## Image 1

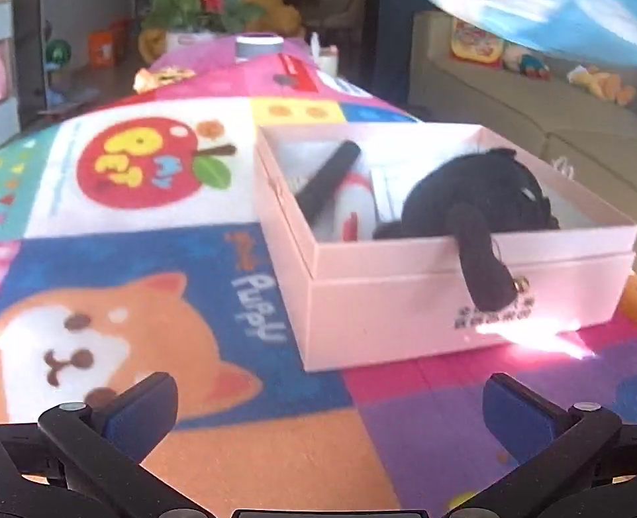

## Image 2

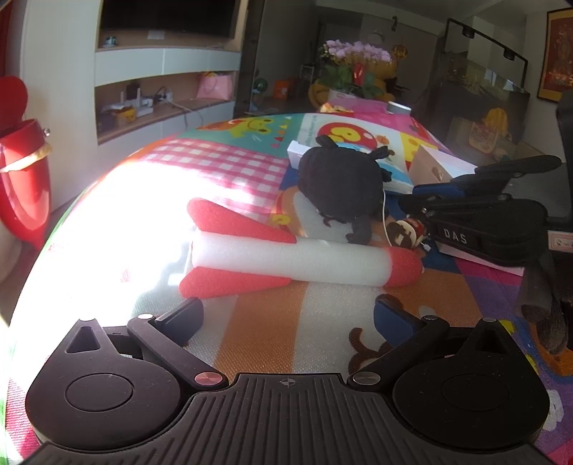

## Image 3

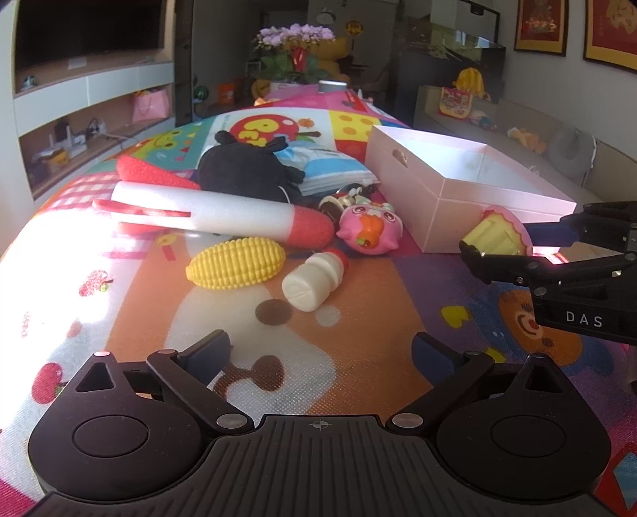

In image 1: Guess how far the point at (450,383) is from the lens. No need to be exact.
23 centimetres.
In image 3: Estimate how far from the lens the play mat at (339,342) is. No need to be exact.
16 centimetres.
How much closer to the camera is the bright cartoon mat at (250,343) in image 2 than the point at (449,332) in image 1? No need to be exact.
10 centimetres.
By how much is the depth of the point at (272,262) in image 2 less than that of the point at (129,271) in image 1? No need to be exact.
14 centimetres.
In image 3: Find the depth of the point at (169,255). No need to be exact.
21 centimetres.
